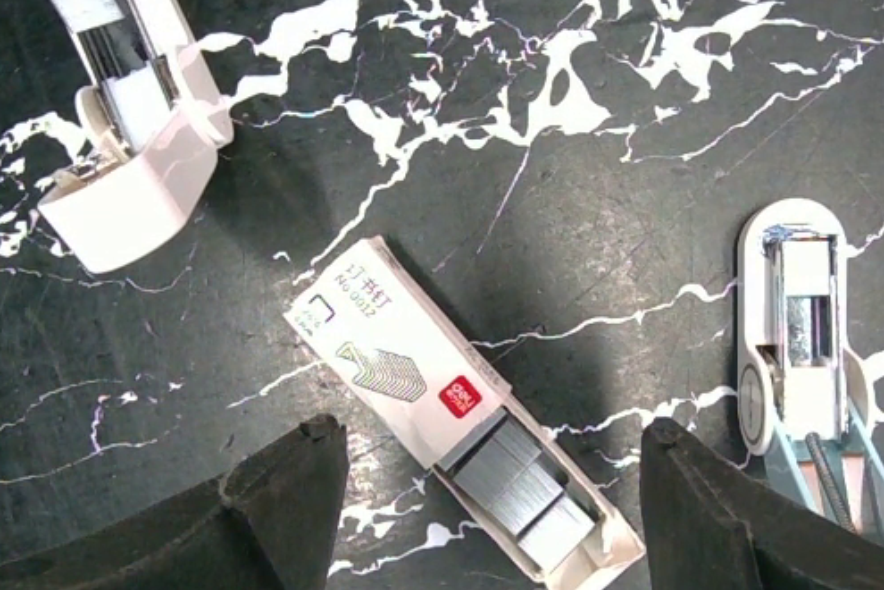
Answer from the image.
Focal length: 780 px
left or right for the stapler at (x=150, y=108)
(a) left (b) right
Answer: (a)
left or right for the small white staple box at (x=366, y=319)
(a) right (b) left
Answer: (b)
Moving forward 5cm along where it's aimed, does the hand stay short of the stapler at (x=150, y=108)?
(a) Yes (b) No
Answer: (a)
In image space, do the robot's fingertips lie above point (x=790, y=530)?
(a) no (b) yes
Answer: (b)
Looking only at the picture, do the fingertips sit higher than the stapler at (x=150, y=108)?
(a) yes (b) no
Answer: (b)
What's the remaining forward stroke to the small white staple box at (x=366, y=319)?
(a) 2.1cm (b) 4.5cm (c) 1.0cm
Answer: (b)
